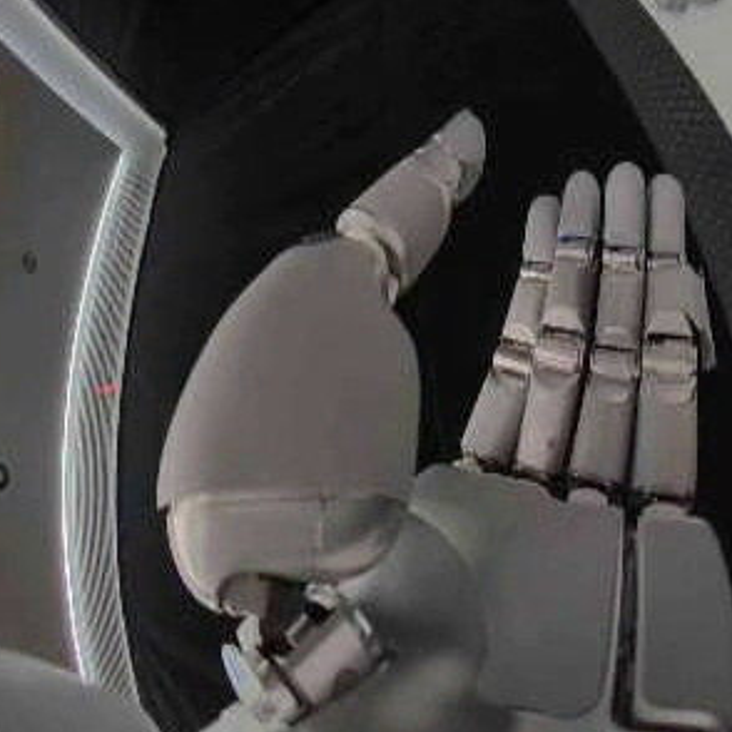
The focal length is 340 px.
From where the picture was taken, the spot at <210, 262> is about 40 in away.
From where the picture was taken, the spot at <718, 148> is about 5 in away.
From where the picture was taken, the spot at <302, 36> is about 39 in away.
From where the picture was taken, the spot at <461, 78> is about 27 in away.
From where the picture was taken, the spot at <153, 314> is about 45 in away.
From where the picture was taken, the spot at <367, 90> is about 32 in away.
